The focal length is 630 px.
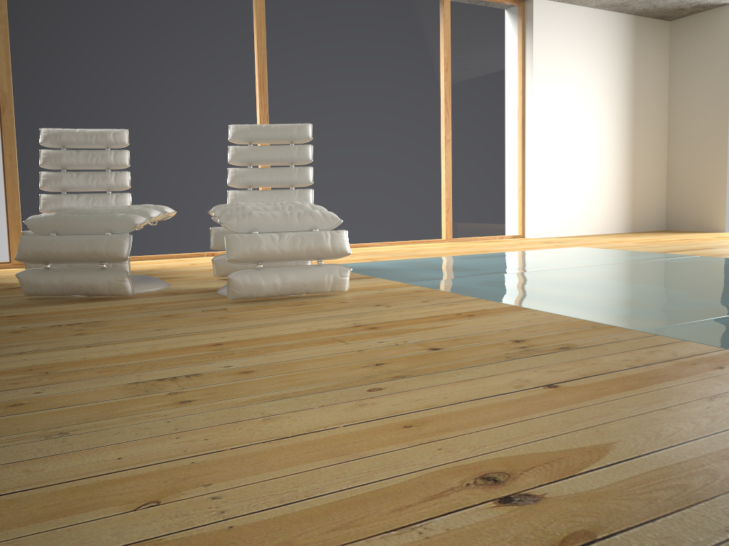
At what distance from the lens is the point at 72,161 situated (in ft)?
13.9

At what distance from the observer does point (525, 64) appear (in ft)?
21.5

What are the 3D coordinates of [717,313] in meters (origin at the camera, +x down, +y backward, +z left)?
(0.22, -2.29, -1.28)

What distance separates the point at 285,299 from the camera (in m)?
2.82

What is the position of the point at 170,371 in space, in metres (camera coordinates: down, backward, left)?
(0.31, -1.65, 0.51)

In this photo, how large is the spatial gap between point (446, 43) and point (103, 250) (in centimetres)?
429

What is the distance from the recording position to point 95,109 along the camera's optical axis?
4.71 m

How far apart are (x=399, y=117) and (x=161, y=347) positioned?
440 cm

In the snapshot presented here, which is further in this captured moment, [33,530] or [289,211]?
[289,211]

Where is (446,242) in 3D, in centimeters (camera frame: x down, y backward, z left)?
(-12, -625, -81)

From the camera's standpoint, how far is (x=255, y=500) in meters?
0.93

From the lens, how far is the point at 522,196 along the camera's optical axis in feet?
21.9

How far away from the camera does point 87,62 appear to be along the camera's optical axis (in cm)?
466

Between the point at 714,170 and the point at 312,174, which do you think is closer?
the point at 312,174

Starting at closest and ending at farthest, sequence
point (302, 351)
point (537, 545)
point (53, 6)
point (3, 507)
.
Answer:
point (537, 545)
point (3, 507)
point (302, 351)
point (53, 6)

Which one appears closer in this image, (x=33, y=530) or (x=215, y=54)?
(x=33, y=530)

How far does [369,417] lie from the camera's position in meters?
1.27

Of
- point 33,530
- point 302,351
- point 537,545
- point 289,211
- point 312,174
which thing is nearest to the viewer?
point 537,545

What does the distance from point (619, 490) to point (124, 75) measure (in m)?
4.75

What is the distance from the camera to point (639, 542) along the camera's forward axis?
2.61 feet

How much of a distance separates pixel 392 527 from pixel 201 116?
4.68 meters

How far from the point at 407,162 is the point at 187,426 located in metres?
4.98

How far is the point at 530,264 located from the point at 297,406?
119 inches
